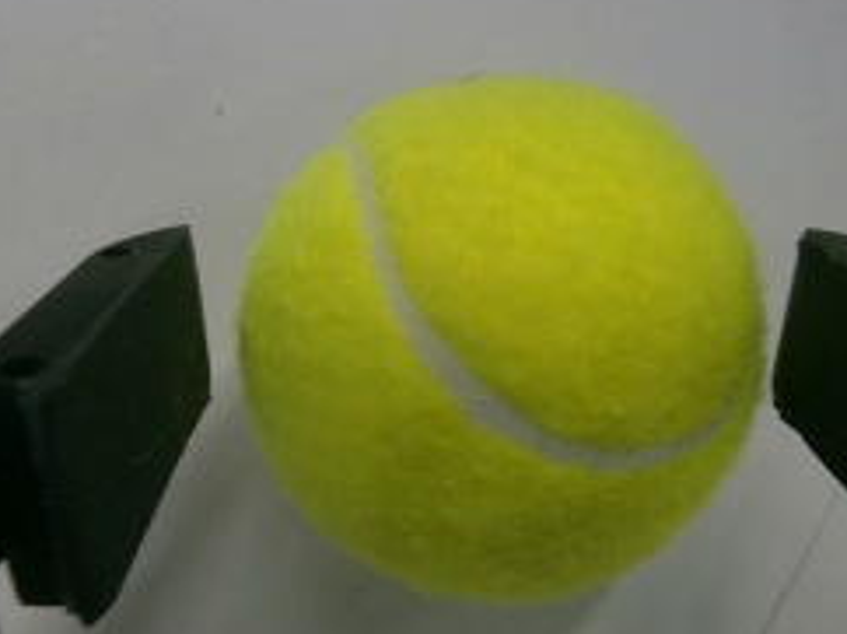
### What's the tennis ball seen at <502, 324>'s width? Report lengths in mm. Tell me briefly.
Something like 53 millimeters.

